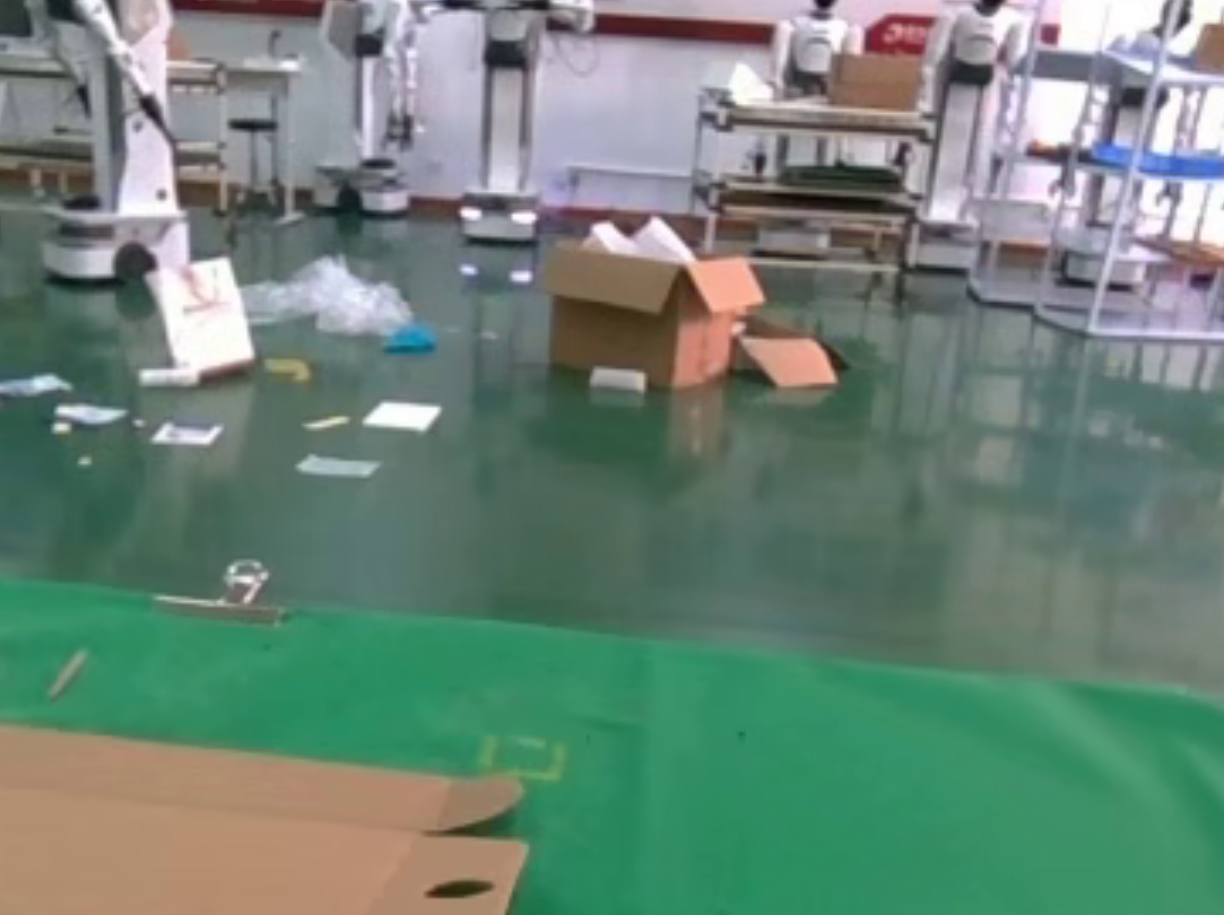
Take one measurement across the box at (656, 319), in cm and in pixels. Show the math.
Real size ≈ 54.2 cm
Edges: (554, 311), (730, 326)
Size in pixels = √((730 - 554)² + (326 - 311)²) = 177 px
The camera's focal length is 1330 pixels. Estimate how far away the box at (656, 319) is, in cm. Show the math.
Depth = focal length × real size / size in pixels = 1330 × 54.2 / 177 = 407.3 cm
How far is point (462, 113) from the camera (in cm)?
585.9
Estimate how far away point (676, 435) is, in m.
3.72
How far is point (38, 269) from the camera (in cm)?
490.6
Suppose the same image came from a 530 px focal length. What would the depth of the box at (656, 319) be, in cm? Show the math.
Depth = focal length × real size / size in pixels = 530 × 54.2 / 177 = 162.3 cm
